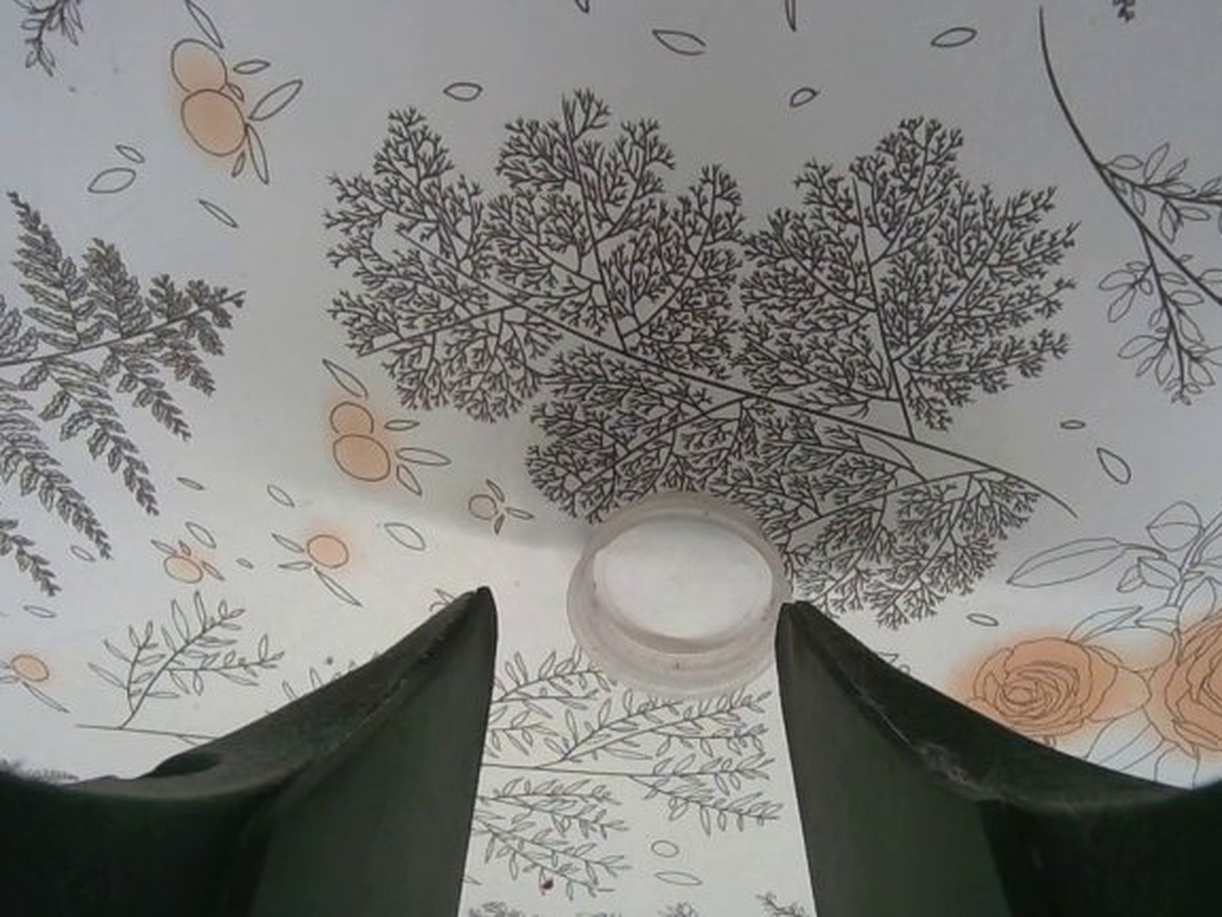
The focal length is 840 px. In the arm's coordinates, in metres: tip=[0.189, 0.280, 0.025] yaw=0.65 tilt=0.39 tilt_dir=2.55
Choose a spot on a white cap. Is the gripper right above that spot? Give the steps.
White cap: pixel (677, 591)
Going straight down, the gripper lands at: (646, 565)
Gap right in the picture ≈ 0.006 m
Gap up in the picture ≈ -0.006 m
Picture right, in the arm's axes = (cos(yaw), sin(yaw)) = (cos(0.65), sin(0.65)) = (0.796, 0.605)
Picture up, in the arm's axes = (-sin(yaw), cos(yaw)) = (-0.605, 0.796)
Move = gap right · picture right + gap up · picture up = 0.006 · (0.796, 0.605) + (-0.006) · (-0.605, 0.796) = (0.008, -0.001) m
Target = tip + move = (0.189, 0.280) + (0.008, -0.001) = (0.197, 0.279) m
Distance to move = √(0.008² + (-0.001)²) = 0.008 m
Lined up (within 0.02 m)? 0.008 < 0.02, so yes
